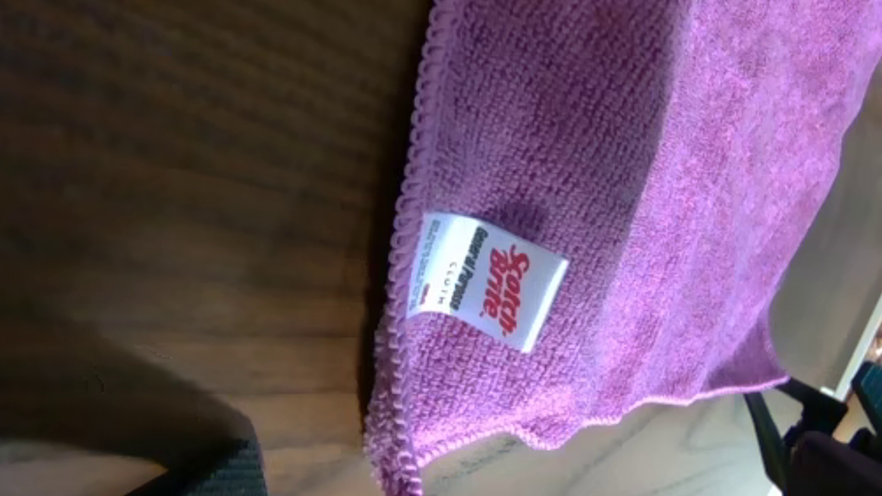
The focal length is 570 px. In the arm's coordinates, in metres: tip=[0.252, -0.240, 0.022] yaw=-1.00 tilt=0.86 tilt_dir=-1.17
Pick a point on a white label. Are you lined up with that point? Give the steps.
White label: pixel (487, 277)
Going straight down, the gripper lands at: (411, 390)
Offset right in the image ≈ 0.019 m
Offset up in the image ≈ 0.019 m
Image right, in the arm's axes = (cos(yaw), sin(yaw)) = (cos(-1.00), sin(-1.00)) = (0.540, -0.841)
Image up, in the arm's axes = (-sin(yaw), cos(yaw)) = (0.841, 0.540)
Move = offset right × image right + offset up × image up = 0.019 × (0.540, -0.841) + 0.019 × (0.841, 0.540) = (0.026, -0.006) m
Goal = tip + move = (0.252, -0.240) + (0.026, -0.006) = (0.278, -0.246) m
Length of the move = √(0.026² + (-0.006)²) = 0.027 m
Lined up (within 0.02 m)? 0.027 ≥ 0.02, so no
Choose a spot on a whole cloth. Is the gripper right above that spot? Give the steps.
Whole cloth: pixel (643, 72)
Going straight down, the gripper lands at: (411, 390)
Offset right in the image ≈ 0.062 m
Offset up in the image ≈ 0.049 m
Image right, in the arm's axes = (cos(yaw), sin(yaw)) = (cos(-1.00), sin(-1.00)) = (0.540, -0.841)
Image up, in the arm's axes = (-sin(yaw), cos(yaw)) = (0.841, 0.540)
Move = offset right × image right + offset up × image up = 0.062 × (0.540, -0.841) + 0.049 × (0.841, 0.540) = (0.075, -0.026) m
Goal = tip + move = (0.252, -0.240) + (0.075, -0.026) = (0.327, -0.266) m
Length of the move = √(0.075² + (-0.026)²) = 0.079 m
Lined up (within 0.02 m)? 0.079 ≥ 0.02, so no
